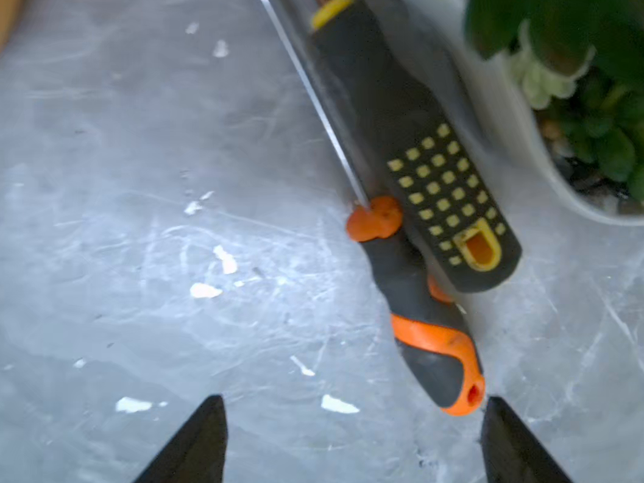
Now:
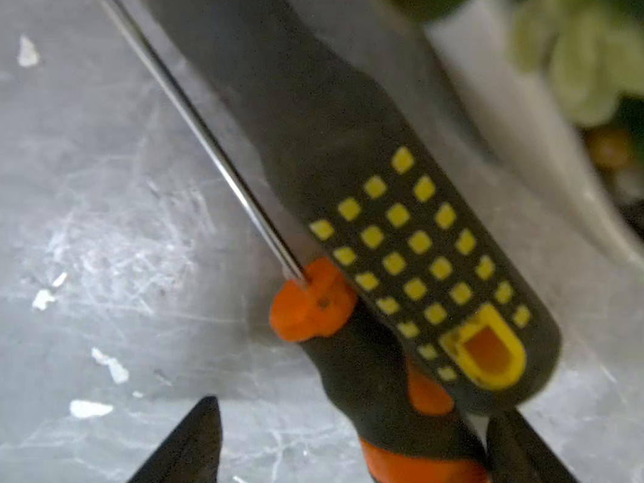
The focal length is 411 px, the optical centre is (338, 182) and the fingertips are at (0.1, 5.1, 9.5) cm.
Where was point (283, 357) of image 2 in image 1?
[340, 267]
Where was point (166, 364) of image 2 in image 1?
[262, 263]
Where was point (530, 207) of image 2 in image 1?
[509, 179]
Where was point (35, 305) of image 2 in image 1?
[186, 211]
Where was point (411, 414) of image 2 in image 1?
[429, 297]
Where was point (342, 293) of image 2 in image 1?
[395, 211]
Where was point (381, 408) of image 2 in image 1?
[412, 288]
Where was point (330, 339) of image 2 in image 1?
[385, 240]
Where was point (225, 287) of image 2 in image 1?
[311, 212]
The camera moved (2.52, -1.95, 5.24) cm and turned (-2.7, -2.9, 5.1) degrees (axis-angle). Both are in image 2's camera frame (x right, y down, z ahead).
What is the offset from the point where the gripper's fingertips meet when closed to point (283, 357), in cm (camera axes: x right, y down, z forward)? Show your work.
Match in image 1: (340, 267)
Lens distortion: small
Without the rotation = (340, 267) rotated by (2.7, 2.9, -5.1) degrees = (367, 246)
Shift in y = 246 - 357 = -111 px
Pixels from centre = 246 - 182 = 64 px
Depth = (focal length * move down - pixels from centre * move ahead) / shift = (411 * (-1.95) - 64 * 5.24) / (-111) = (-801.45 - 335.36) / (-111) = -1136.81 / (-111) = 10.2 cm
Right of the camera ≈ -1.4 cm
Down from the camera ≈ 4.1 cm
From the fingertips = (right, down, depth) - fingertips = (-1.4, 4.1, 10.2) - (0.1, 5.1, 9.5) = (-1.5, -1.0, 0.7) cm
Between the fingers? maybe
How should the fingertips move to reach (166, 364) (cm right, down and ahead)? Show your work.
Match in image 1: (262, 263)
Lens distortion: small
Without the rotation = (262, 263) rotated by (2.7, 2.9, -5.1) degrees = (290, 248)
Shift in x = 290 - 166 = 124 px
Pixels from centre = 290 - 338 = -48 px
Depth = (focal length * move right - pixels from centre * move ahead) / shift = (411 * 2.52 - (-48) * 5.24) / 124 = (1035.72 - (-251.52)) / 124 = 1287.24 / 124 = 10.4 cm
Right of the camera ≈ -4.4 cm
Down from the camera ≈ 4.3 cm
From the fingertips = (right, down, depth) - fingertips = (-4.4, 4.3, 10.4) - (0.1, 5.1, 9.5) = (-4.5, -0.8, 0.9) cm
Between the fingers? maybe
